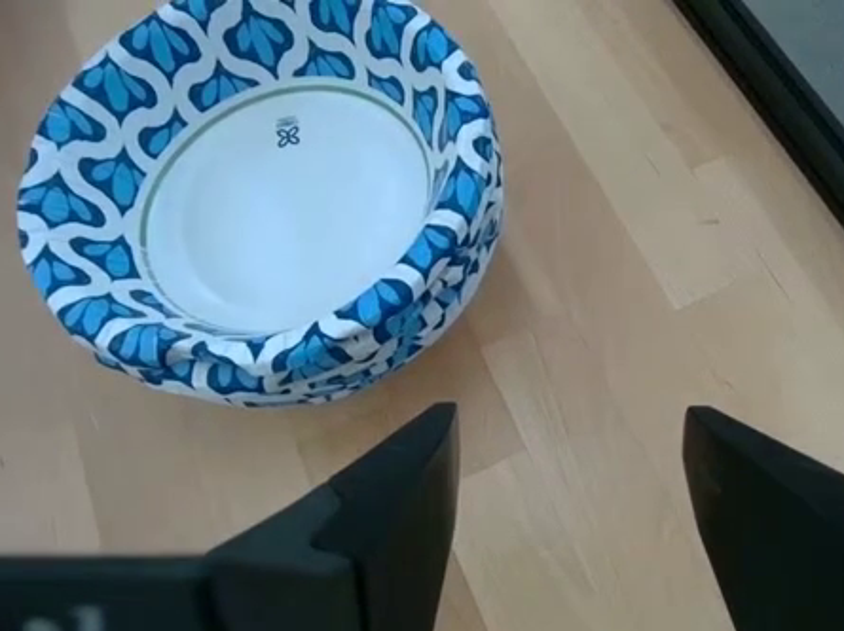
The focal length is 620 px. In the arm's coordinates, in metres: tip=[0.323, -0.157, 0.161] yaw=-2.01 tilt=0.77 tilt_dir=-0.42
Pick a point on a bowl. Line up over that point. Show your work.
Bowl: pixel (262, 201)
Going straight down, the gripper lands at: (543, 542)
Error right in the image ≈ -0.125 m
Error up in the image ≈ 0.142 m
Image right, in the arm's axes = (cos(yaw), sin(yaw)) = (cos(-2.01), sin(-2.01)) = (-0.425, -0.905)
Image up, in the arm's axes = (-sin(yaw), cos(yaw)) = (0.905, -0.425)
Move = error right * image right + error up * image up = -0.125 * (-0.425, -0.905) + 0.142 * (0.905, -0.425) = (0.182, 0.053) m
Goal = tip + move = (0.323, -0.157) + (0.182, 0.053) = (0.505, -0.104) m
Distance to move = sqrt(0.182^2 + 0.053^2) = 0.190 m
Lined up before moving (within 0.02 m)? 0.190 >= 0.02, so no
